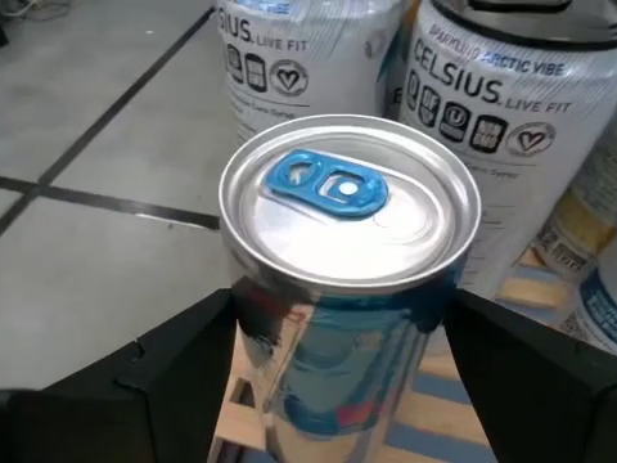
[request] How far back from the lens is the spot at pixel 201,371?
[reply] The camera is 0.078 metres from the spot at pixel 201,371.
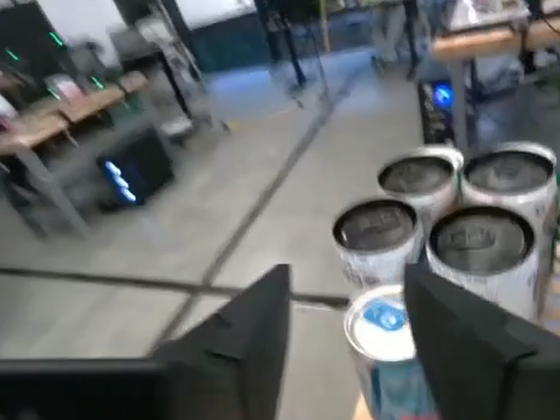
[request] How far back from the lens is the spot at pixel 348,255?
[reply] The camera is 0.225 metres from the spot at pixel 348,255.
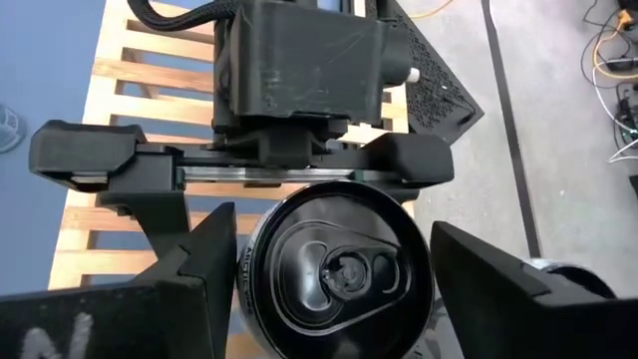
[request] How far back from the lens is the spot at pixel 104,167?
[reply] The camera is 0.118 metres from the spot at pixel 104,167.
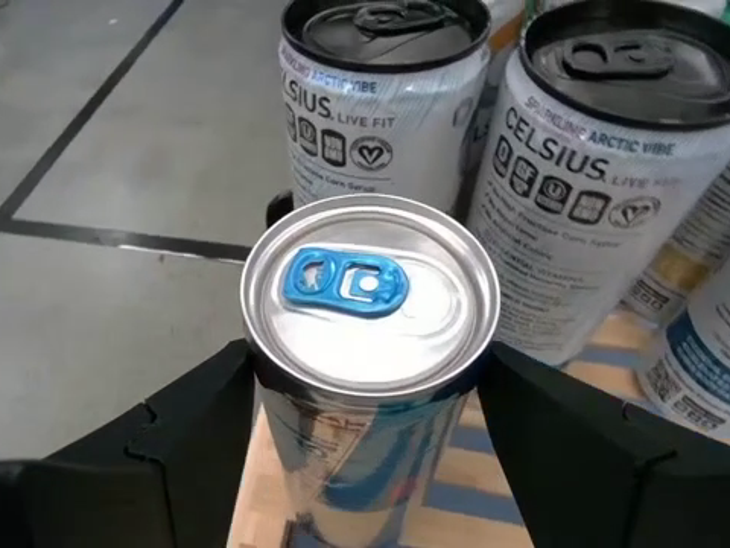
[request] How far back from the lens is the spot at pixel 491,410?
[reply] The camera is 0.100 metres from the spot at pixel 491,410.
